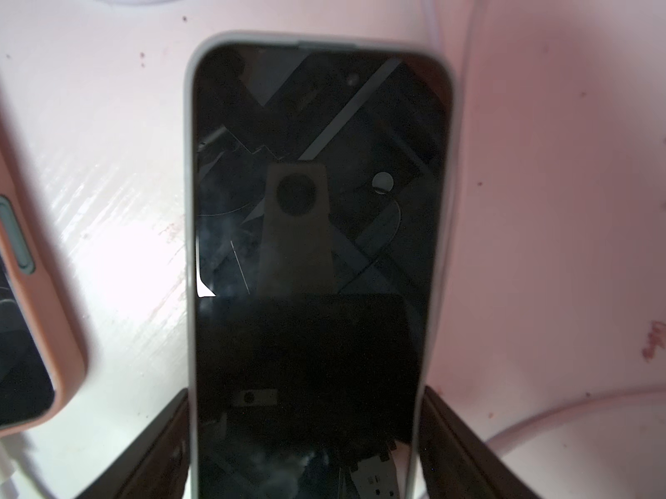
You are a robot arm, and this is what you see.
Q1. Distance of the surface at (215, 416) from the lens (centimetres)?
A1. 8.2cm

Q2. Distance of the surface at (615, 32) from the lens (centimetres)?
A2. 9.7cm

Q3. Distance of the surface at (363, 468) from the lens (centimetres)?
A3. 9.1cm

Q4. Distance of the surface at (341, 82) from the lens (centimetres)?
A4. 7.7cm

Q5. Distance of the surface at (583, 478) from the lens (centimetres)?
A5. 13.0cm

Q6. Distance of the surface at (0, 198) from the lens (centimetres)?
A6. 6.5cm

